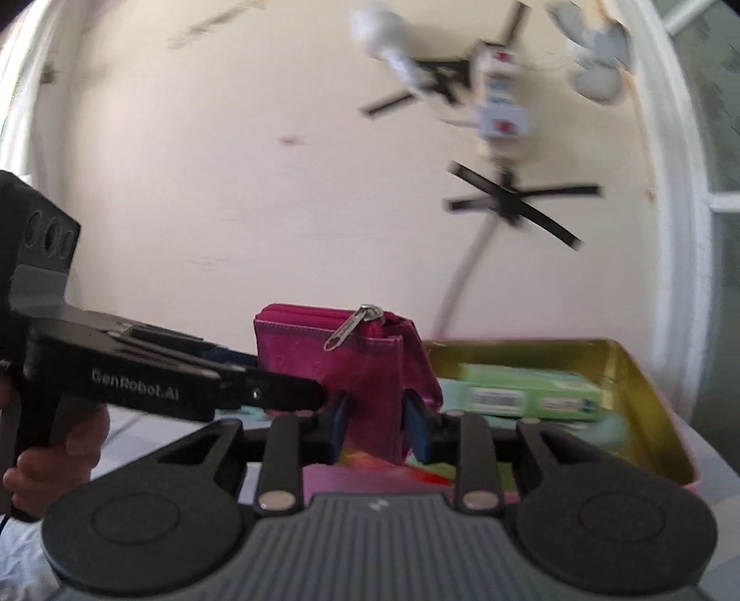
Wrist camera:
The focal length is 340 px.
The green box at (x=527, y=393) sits 23.7 cm from the camera.
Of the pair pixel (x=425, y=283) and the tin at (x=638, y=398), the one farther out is pixel (x=425, y=283).
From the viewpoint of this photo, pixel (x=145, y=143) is 50.0 cm away.
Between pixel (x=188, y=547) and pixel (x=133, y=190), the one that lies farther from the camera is pixel (x=133, y=190).
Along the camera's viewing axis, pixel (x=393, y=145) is 42.2 cm out.
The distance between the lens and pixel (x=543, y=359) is 38.5 cm.
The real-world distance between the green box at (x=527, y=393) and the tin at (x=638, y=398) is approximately 12.2 cm.
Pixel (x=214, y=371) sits 11.4 cm from the camera.
